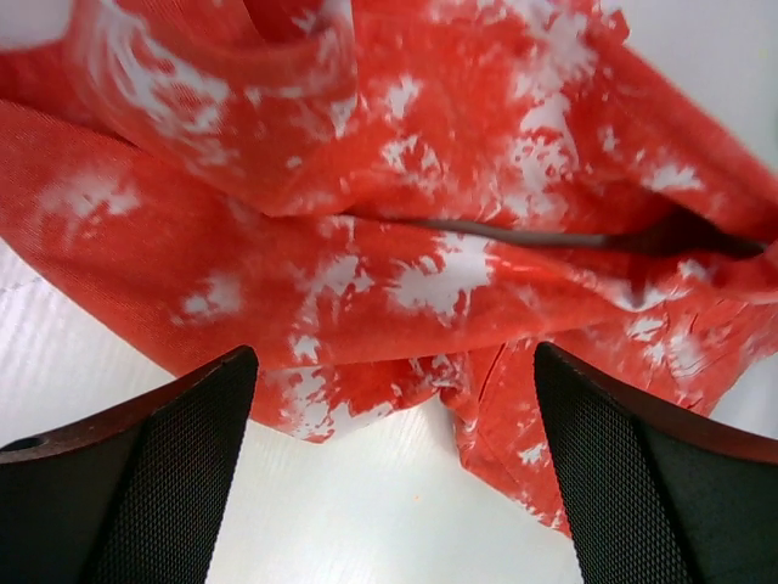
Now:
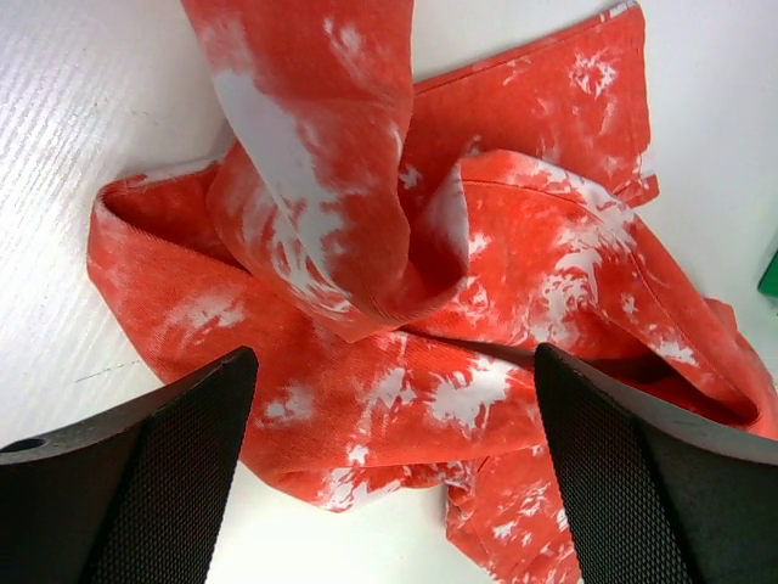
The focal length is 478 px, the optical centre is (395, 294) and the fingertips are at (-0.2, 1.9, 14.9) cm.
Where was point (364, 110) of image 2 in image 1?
out of view
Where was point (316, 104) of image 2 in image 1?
out of view
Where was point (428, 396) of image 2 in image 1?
[390, 282]
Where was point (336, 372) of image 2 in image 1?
[265, 257]
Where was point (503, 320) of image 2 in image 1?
[465, 188]
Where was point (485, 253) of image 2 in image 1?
[420, 103]
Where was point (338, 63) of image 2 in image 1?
out of view
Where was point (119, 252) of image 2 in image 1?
out of view
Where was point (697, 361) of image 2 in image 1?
[702, 182]
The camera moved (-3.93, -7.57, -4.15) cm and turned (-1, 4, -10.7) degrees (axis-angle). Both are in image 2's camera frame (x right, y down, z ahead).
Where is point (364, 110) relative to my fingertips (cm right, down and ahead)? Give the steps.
Same point in image 1: out of view, so can't triangulate
Depth by eye ≈ 15.3 cm
Right of the camera = (x − centre x) × depth / focal length = (364 − 395) × 15.3 / 478 = -1.0 cm
Down from the camera = (y − centre y) × depth / focal length = (110 − 294) × 15.3 / 478 = -5.9 cm
From the fingertips = (right, down, depth) − fingertips = (-1.0, -5.9, 15.3) − (-0.2, 1.9, 14.9) = (-0.8, -7.8, 0.4) cm
Would the fingertips close on that exact spot? no
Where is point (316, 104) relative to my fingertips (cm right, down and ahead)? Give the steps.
Same point in image 1: out of view, so can't triangulate
Depth by eye ≈ 14.8 cm
Right of the camera = (x − centre x) × depth / focal length = (316 − 395) × 14.8 / 478 = -2.4 cm
Down from the camera = (y − centre y) × depth / focal length = (104 − 294) × 14.8 / 478 = -5.9 cm
From the fingertips = (right, down, depth) − fingertips = (-2.4, -5.9, 14.8) − (-0.2, 1.9, 14.9) = (-2.2, -7.8, -0.1) cm
Would the fingertips close on that exact spot? no
